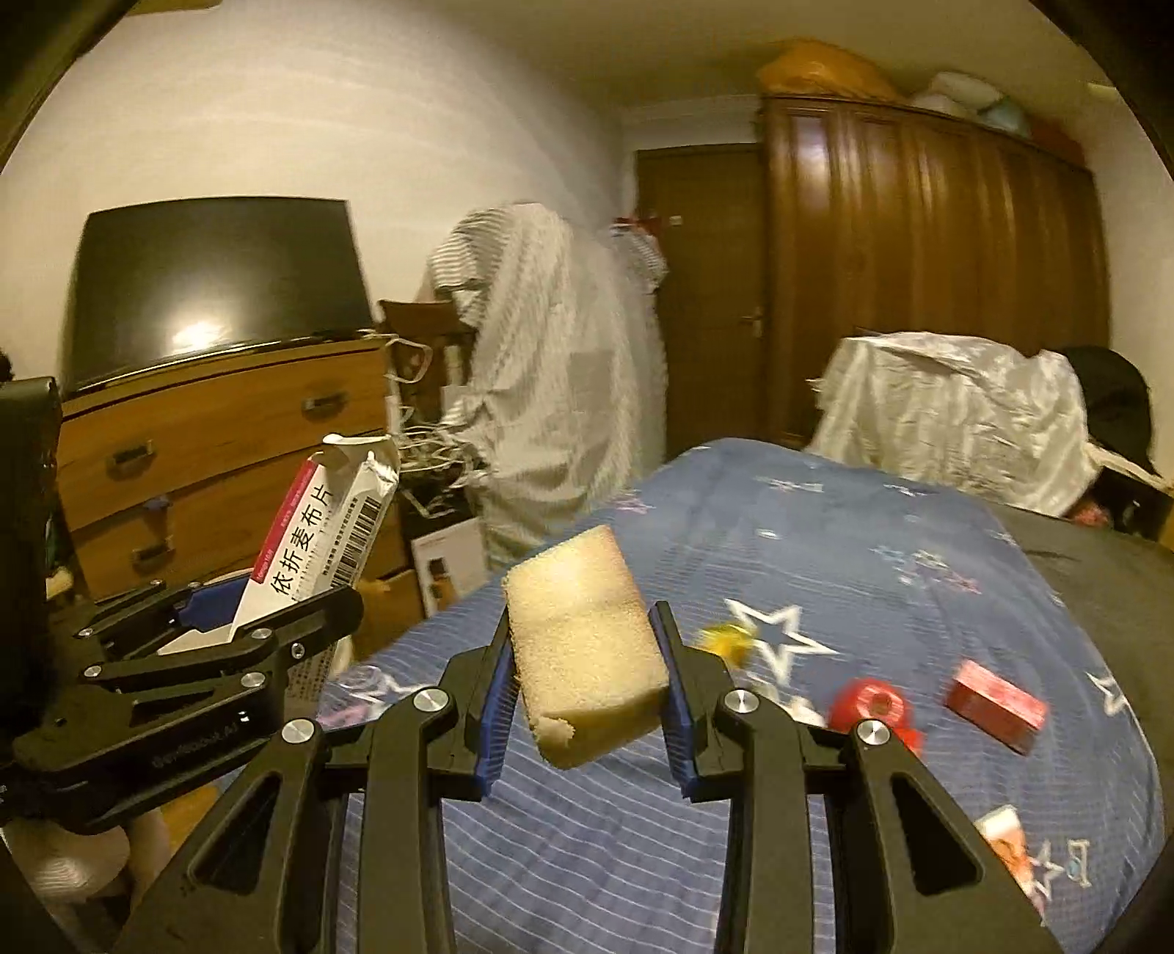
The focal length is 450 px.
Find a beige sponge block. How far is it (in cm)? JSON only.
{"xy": [588, 646], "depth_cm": 9.5}
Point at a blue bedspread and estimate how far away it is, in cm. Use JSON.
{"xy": [844, 558], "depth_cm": 64.2}
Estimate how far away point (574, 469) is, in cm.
151.4
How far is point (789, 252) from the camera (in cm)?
169.7
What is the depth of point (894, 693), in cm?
29.7
